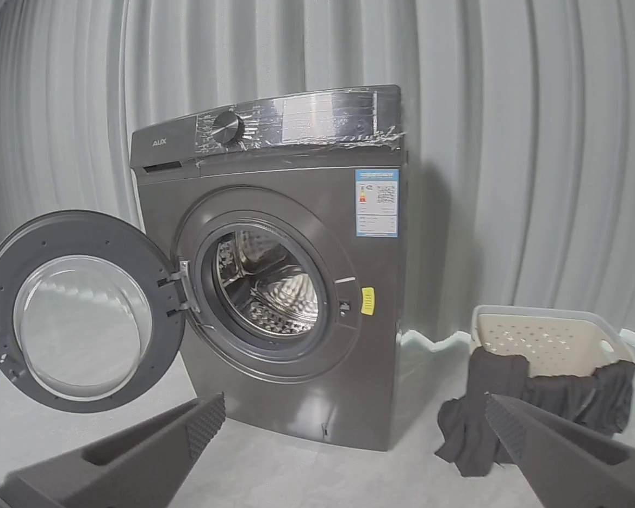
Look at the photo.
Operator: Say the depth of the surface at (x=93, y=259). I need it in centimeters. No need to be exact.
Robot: About 50 centimeters from the camera.
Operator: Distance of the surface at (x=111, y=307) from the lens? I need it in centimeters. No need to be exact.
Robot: It's about 53 centimeters away.
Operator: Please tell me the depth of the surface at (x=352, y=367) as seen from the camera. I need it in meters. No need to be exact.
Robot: Its depth is about 0.57 meters.
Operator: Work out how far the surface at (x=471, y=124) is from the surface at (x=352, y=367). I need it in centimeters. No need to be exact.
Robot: About 83 centimeters, straight-line.
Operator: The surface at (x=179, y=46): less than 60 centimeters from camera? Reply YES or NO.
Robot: NO.
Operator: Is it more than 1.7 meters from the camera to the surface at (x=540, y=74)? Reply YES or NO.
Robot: NO.
